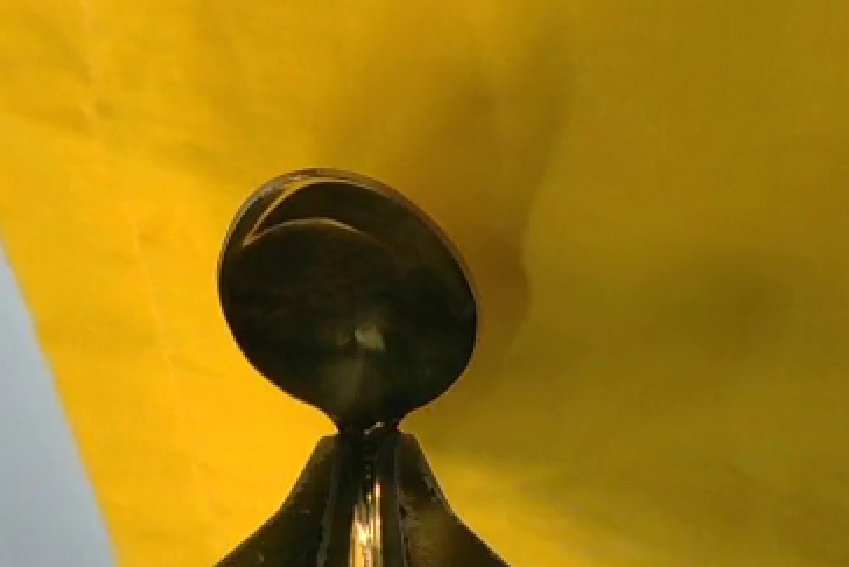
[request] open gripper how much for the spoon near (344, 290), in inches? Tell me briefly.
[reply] About 1.5 in across.
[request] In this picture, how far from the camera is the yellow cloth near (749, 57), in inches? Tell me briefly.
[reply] About 3.7 in.
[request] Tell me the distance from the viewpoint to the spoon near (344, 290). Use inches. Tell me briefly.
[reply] Looks like 4.9 in.
